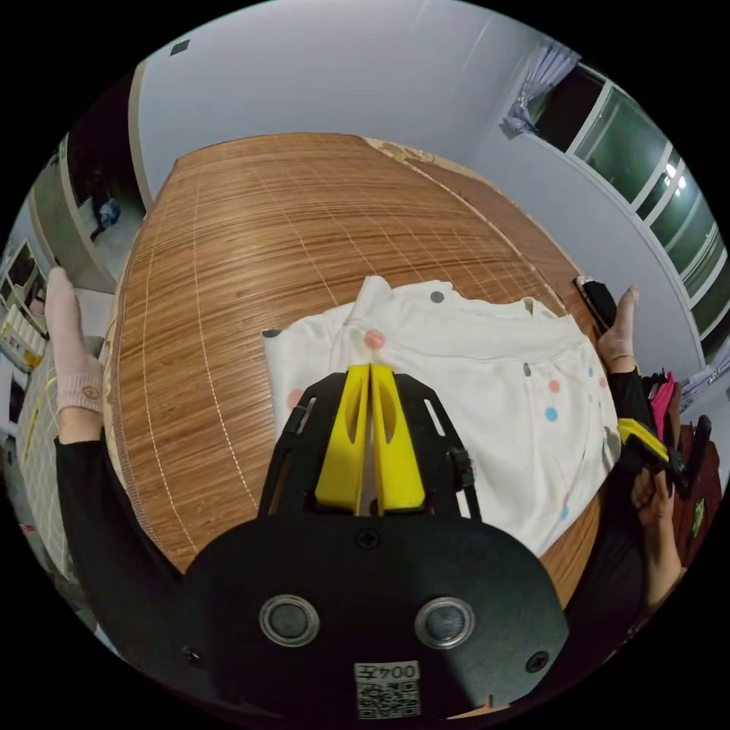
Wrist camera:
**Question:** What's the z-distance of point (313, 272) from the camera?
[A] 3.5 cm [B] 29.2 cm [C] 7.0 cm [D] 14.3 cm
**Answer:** B

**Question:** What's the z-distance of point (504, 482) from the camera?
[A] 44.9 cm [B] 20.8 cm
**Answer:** B

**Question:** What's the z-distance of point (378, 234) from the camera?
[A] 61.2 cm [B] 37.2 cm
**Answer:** B

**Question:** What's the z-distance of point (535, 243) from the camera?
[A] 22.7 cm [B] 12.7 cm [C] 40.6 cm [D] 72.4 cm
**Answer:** D

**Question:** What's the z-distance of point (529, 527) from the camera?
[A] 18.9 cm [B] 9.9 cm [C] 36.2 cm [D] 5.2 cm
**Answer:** A

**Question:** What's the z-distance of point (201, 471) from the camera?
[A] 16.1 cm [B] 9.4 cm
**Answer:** A

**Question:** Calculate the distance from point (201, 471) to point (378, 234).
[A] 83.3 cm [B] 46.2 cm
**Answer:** B

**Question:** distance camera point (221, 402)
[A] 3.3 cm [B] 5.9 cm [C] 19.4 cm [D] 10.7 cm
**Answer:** C

